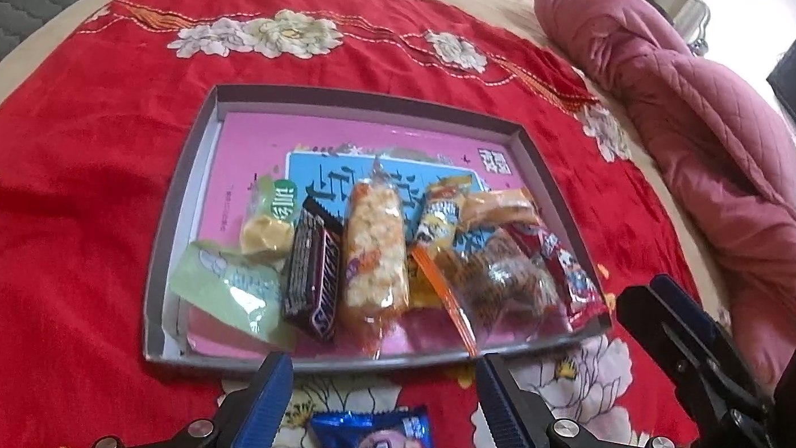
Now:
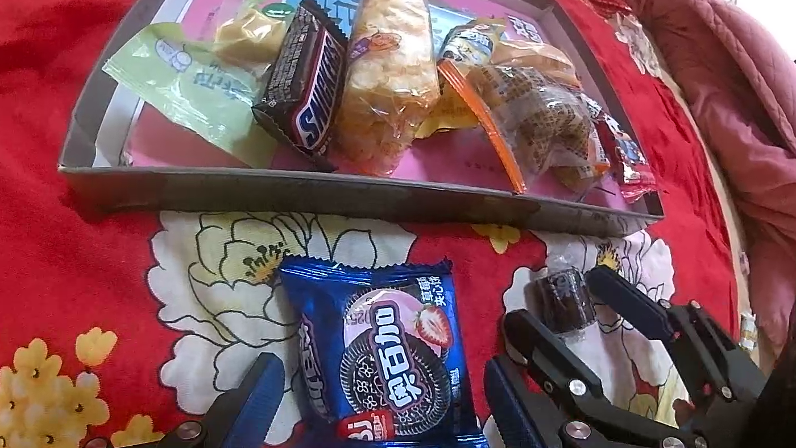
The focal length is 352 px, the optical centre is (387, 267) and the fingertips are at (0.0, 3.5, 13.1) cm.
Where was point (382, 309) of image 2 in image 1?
[380, 444]
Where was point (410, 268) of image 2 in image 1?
[398, 413]
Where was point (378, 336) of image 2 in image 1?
out of view
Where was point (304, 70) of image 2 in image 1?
[313, 275]
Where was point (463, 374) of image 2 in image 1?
out of view
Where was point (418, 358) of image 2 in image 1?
out of view
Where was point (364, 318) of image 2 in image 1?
out of view
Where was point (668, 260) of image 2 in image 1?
[625, 355]
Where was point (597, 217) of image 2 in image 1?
[546, 348]
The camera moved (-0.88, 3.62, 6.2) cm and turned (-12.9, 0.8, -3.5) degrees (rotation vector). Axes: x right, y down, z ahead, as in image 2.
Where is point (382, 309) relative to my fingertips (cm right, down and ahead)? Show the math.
In image 1: (380, 444)
Lens distortion: too large to triangulate
Depth by eye: about 11.4 cm
Right of the camera = (x - centre x) * depth / focal length = (382 - 387) * 11.4 / 352 = -0.2 cm
Down from the camera = (y - centre y) * depth / focal length = (309 - 267) * 11.4 / 352 = 1.4 cm
From the fingertips = (right, down, depth) - fingertips = (-0.2, 1.4, 11.4) - (0.0, 3.5, 13.1) = (-0.2, -2.1, -1.7) cm
Between the fingers? no
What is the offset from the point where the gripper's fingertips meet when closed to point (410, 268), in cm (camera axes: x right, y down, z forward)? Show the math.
In image 1: (398, 413)
Lens distortion: too large to triangulate
Depth by eye: about 12.7 cm
Right of the camera = (x - centre x) * depth / focal length = (410 - 387) * 12.7 / 352 = 0.8 cm
Down from the camera = (y - centre y) * depth / focal length = (268 - 267) * 12.7 / 352 = 0.0 cm
From the fingertips = (right, down, depth) - fingertips = (0.8, 0.0, 12.7) - (0.0, 3.5, 13.1) = (0.8, -3.5, -0.4) cm
Between the fingers? no
